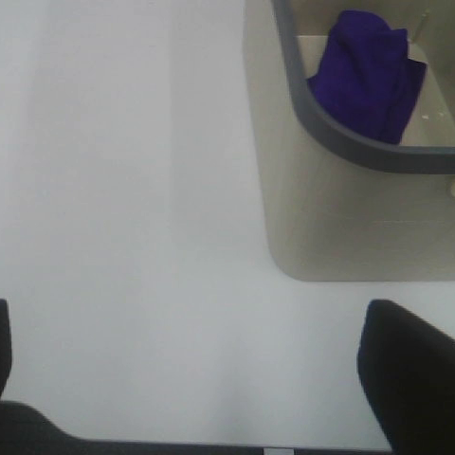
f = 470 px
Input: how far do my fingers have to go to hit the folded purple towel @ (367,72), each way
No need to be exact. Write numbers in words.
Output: eighteen centimetres right / three centimetres up / thirty-seven centimetres forward
